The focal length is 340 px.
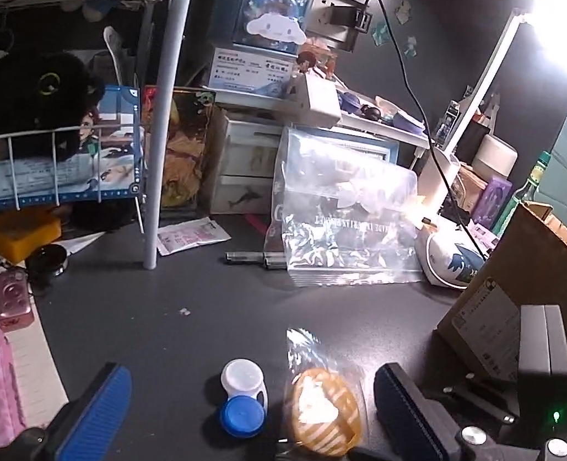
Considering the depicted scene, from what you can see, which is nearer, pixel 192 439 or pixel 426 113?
pixel 192 439

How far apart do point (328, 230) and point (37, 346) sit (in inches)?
12.48

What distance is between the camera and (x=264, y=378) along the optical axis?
9.78 inches

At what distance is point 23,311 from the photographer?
8.02 inches

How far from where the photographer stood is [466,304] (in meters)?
0.318

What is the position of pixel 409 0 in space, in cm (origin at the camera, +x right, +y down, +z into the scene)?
(24.6, -44.5, 50.4)

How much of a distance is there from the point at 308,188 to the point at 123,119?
0.668 feet

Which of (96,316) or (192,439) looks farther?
(96,316)

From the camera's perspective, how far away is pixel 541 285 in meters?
0.241

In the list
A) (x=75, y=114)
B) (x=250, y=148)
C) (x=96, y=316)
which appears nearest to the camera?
(x=75, y=114)

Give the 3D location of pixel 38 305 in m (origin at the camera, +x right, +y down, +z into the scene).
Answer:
(-0.213, 0.060, 0.233)

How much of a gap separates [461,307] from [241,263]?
9.69 inches

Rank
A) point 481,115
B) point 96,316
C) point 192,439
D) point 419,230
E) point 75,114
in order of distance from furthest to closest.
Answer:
1. point 481,115
2. point 419,230
3. point 96,316
4. point 75,114
5. point 192,439

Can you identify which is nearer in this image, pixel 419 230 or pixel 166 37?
pixel 166 37

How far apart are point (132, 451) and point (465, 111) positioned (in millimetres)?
642

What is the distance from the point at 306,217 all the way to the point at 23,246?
0.297 meters

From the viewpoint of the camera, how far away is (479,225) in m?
0.610

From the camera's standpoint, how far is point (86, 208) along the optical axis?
0.332 metres

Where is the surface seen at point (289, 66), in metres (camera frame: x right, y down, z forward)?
(0.010, -0.192, 0.364)

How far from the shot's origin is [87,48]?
1.157 ft

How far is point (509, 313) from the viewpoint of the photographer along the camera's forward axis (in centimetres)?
27.3

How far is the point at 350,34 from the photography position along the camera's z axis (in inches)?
20.60

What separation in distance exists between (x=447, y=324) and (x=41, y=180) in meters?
0.427
